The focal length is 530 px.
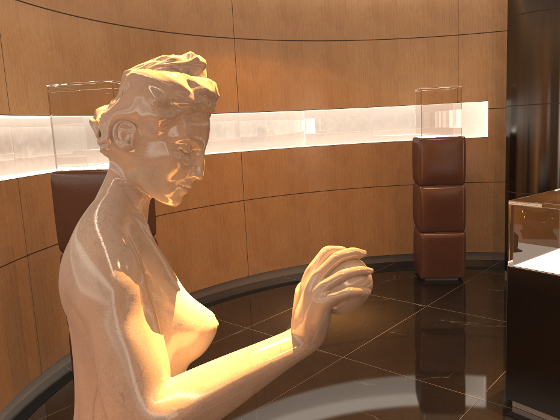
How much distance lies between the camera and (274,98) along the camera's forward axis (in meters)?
5.73

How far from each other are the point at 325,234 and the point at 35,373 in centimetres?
349

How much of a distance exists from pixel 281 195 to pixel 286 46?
1.60 m

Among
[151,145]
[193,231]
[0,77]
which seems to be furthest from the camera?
[193,231]

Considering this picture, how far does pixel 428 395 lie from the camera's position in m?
3.33

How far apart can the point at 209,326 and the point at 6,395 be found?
2.93 meters

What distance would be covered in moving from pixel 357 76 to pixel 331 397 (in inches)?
151

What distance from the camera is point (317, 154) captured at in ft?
19.8

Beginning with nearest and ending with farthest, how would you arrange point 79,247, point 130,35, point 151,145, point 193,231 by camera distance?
1. point 79,247
2. point 151,145
3. point 130,35
4. point 193,231

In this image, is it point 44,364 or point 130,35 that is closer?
point 44,364

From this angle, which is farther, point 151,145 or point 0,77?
point 0,77

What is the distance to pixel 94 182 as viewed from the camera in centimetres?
307

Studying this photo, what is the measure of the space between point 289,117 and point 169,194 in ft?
16.4

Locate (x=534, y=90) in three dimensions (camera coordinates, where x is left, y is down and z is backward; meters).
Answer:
(-2.36, -1.11, -4.95)

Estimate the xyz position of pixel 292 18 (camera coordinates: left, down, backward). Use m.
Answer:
(-0.14, -2.06, -5.71)

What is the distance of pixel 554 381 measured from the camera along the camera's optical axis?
2894 millimetres

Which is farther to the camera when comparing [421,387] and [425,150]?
[425,150]

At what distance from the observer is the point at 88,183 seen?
3076 millimetres

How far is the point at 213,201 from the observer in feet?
17.8

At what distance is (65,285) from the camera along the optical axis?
2.73 feet

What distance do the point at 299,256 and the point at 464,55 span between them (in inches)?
115

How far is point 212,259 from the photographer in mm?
5463

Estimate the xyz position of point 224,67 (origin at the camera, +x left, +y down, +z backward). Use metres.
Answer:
(0.56, -1.44, -5.37)
